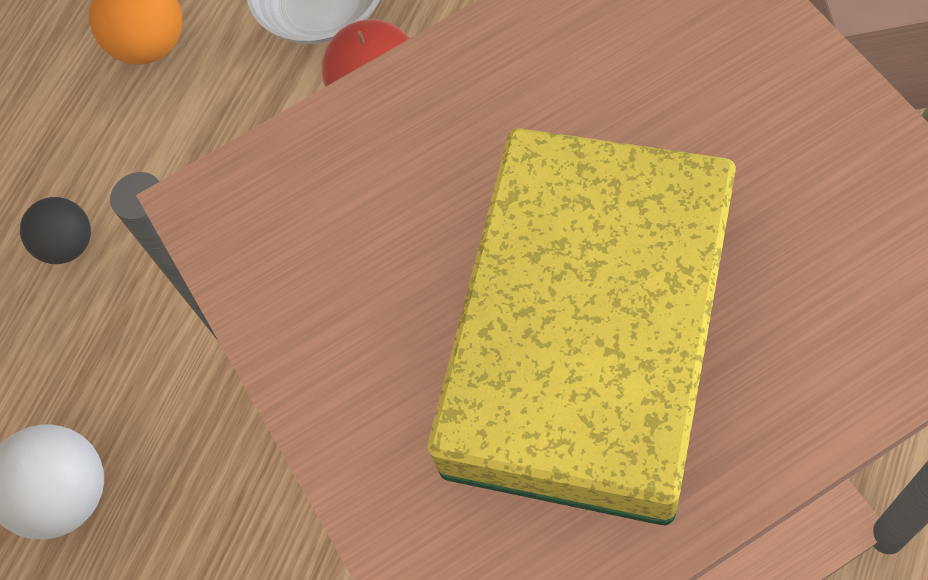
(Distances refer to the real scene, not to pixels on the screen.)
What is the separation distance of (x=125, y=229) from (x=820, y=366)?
21.06 inches

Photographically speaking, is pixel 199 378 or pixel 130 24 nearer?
pixel 199 378

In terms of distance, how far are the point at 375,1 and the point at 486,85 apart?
0.410 meters

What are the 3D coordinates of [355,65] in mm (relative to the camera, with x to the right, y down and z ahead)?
(-68, -140, 741)

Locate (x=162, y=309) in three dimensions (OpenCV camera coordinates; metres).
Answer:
(-0.190, 0.013, 0.750)

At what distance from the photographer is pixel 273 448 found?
0.703 meters

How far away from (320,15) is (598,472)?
572mm

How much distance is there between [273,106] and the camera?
80.4 centimetres

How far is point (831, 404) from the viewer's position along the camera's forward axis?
355 mm

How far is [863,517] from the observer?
25.11 inches

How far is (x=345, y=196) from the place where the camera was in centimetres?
40.4

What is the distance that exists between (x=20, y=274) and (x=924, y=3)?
57.6 cm

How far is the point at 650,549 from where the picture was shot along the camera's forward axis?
1.127 ft

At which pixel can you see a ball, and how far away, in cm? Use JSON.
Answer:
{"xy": [48, 481], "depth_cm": 64.6}

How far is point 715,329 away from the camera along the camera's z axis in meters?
0.369

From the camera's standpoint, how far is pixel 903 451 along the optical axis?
2.166 ft

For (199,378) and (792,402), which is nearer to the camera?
(792,402)

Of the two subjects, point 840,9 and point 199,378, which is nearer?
point 840,9
